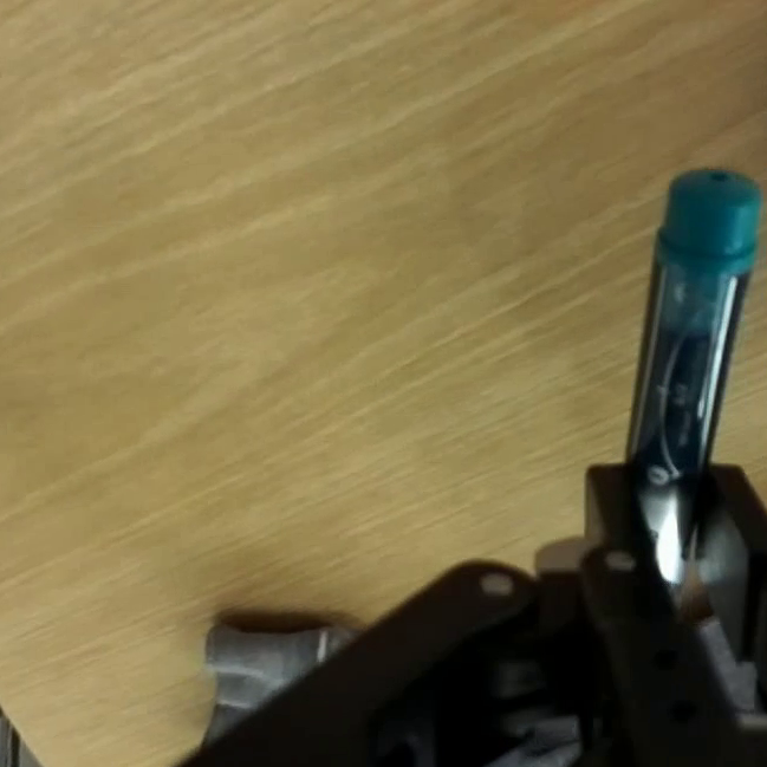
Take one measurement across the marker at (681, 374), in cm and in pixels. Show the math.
True span ≈ 1.5 cm
Edges: (638, 365), (725, 384)
Span in the image = √((725 - 638)² + (384 - 365)²) = 89 px
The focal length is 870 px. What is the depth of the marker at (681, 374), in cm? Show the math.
Depth = focal length × true span / span in the image = 870 × 1.5 / 89 = 14.7 cm
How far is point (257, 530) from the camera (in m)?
0.309
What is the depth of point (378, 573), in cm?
32.2
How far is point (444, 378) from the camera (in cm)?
27.7
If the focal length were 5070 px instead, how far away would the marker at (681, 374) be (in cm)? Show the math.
Depth = focal length × true span / span in the image = 5070 × 1.5 / 89 = 85.4 cm
